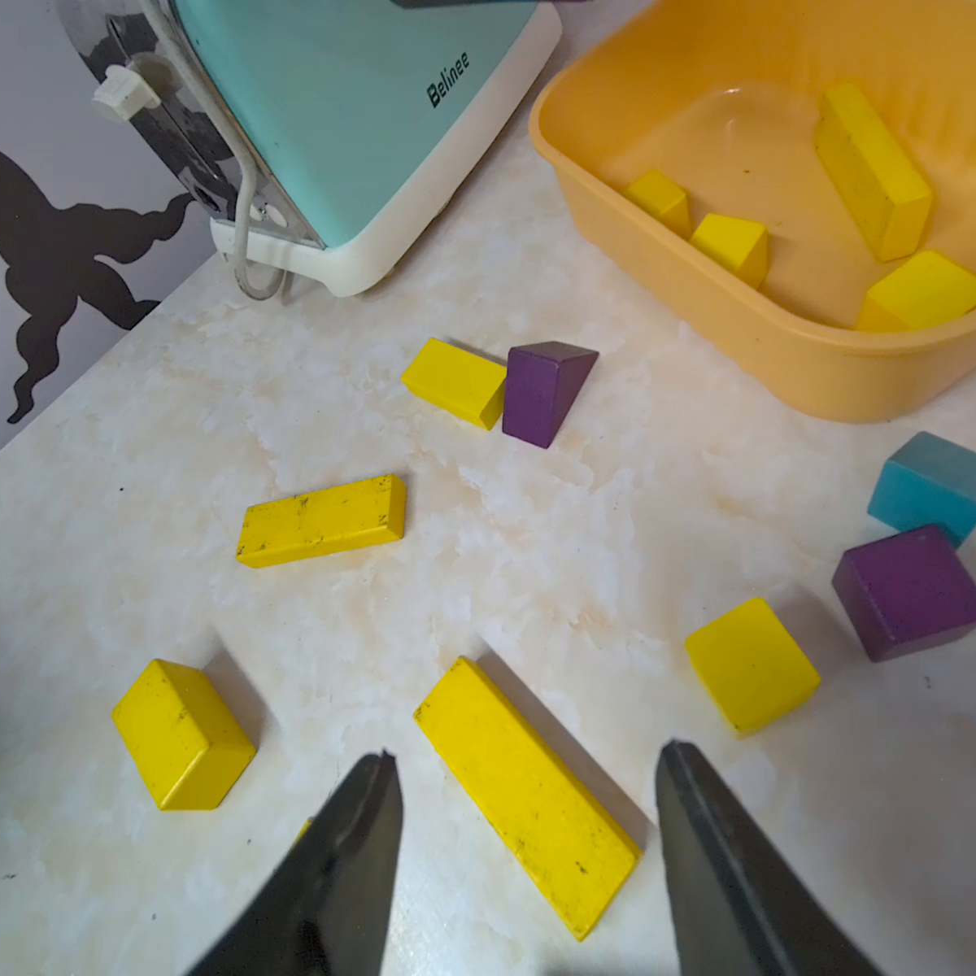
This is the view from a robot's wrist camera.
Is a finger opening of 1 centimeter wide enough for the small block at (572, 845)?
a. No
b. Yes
a. No
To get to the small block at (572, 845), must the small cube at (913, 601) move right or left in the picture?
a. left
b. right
a. left
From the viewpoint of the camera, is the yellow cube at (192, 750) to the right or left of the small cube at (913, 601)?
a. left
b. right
a. left
